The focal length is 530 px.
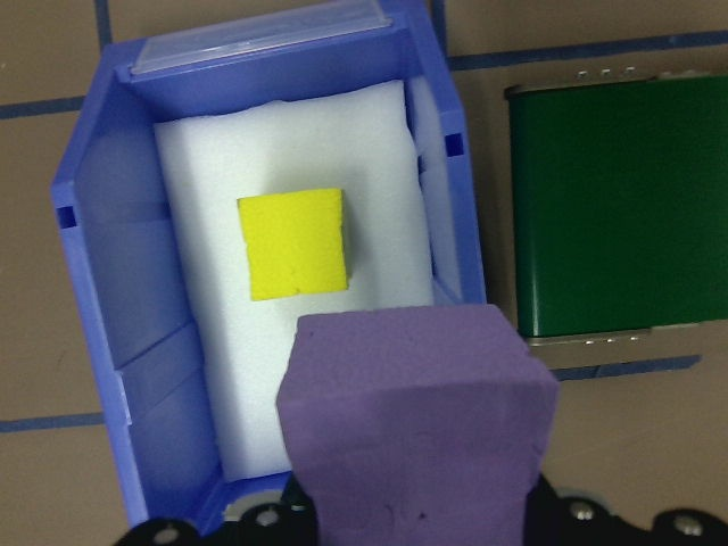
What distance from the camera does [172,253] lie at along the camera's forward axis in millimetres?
363

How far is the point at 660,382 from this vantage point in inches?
15.93

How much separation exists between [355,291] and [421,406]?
0.861 feet

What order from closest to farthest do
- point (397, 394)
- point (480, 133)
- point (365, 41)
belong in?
point (397, 394) < point (365, 41) < point (480, 133)

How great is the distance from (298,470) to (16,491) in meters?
0.436

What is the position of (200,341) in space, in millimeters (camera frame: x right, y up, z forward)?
(-121, -49, 380)

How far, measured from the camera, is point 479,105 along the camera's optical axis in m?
0.374

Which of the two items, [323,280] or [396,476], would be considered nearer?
[396,476]

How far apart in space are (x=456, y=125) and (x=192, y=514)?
28.4 centimetres

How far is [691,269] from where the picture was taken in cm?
32.7

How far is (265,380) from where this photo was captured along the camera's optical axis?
38.4cm

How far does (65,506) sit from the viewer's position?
0.432m

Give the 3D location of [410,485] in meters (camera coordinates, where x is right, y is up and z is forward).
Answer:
(0.010, -0.049, 0.121)

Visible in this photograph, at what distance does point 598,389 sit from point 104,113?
391 mm

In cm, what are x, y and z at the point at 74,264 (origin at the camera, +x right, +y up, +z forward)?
(-15.0, 0.5, 26.8)

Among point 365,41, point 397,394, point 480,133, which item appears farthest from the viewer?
point 480,133

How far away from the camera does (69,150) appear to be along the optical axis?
10.99 inches

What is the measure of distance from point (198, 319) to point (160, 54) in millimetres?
176

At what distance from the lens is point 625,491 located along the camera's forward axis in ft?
1.376

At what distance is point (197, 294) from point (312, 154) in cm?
12.9

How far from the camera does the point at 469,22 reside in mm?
366

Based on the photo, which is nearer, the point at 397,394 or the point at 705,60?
the point at 397,394

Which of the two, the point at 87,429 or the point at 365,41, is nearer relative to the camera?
the point at 365,41
